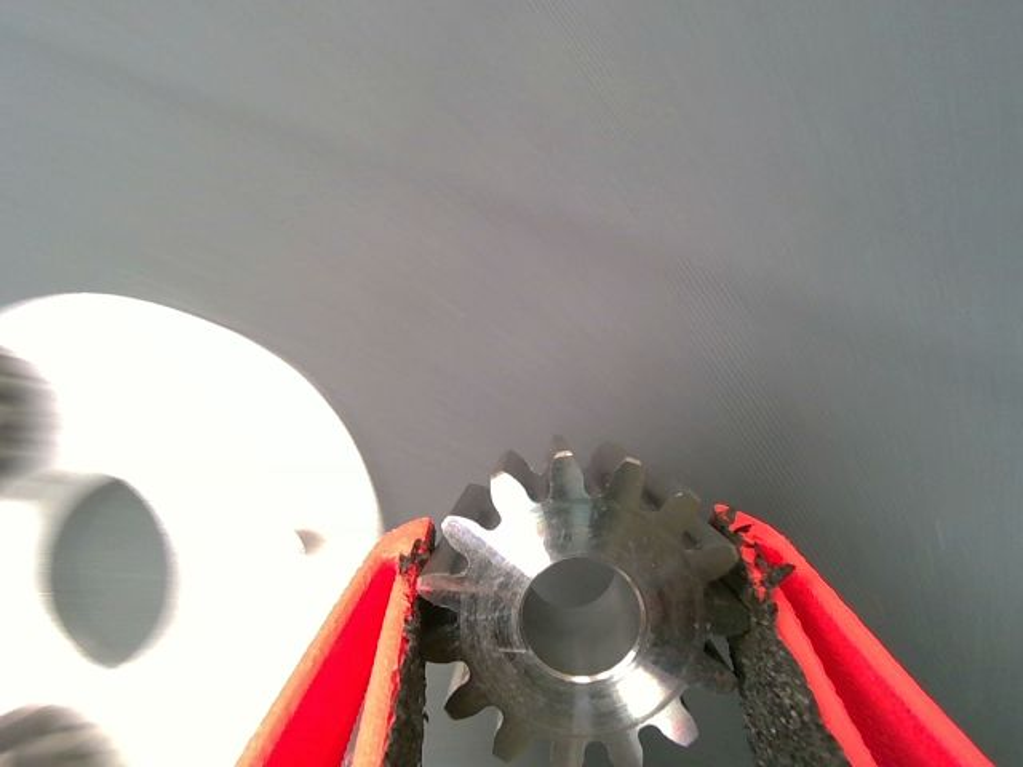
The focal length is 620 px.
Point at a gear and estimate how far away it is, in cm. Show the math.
Location: (549, 655)
Edges: (433, 603), (737, 603)
Apparent span = 737 - 433 = 304 px
True span ≈ 3.9 cm
Depth = focal length * true span / apparent span = 620 * 3.9 / 304 = 8.0 cm
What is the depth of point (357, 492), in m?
0.15
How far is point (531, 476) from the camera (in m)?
0.08
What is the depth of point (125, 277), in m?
0.16
